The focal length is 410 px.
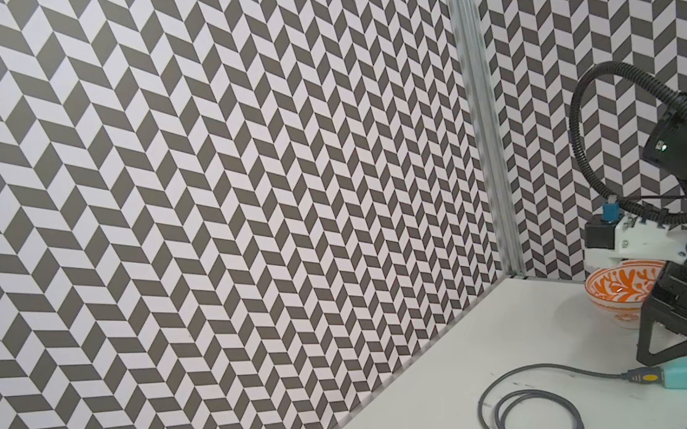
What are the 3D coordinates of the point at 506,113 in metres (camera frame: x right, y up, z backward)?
(0.283, 0.153, -0.763)

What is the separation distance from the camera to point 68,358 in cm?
41.1

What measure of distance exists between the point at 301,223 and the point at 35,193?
0.301 metres

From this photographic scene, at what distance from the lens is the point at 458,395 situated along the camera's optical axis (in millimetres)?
546

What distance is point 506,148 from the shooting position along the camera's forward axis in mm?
784

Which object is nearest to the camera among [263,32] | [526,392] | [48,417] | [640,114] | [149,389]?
[48,417]

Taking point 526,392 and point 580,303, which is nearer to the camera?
point 526,392

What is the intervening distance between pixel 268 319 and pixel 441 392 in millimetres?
265

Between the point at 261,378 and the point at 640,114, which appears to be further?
the point at 640,114

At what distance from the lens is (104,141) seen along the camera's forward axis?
0.447 meters

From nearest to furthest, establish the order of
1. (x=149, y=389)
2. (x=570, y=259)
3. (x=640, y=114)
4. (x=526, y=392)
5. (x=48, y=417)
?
(x=48, y=417)
(x=149, y=389)
(x=526, y=392)
(x=640, y=114)
(x=570, y=259)

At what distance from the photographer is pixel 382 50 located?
26.54 inches

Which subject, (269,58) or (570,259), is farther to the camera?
(570,259)

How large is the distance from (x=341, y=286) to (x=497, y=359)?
251 mm

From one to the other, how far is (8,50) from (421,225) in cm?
56.2

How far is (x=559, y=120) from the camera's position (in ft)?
2.299

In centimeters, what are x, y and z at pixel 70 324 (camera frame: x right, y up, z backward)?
(-28.3, -11.0, -41.5)

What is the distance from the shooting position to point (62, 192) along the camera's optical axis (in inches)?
16.60

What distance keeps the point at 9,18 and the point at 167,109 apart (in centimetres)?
14.0

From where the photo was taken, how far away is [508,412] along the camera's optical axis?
485 millimetres

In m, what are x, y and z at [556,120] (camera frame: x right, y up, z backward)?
(0.340, 0.132, -0.705)

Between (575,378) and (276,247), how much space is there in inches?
16.35

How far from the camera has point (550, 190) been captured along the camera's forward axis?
2.450 feet
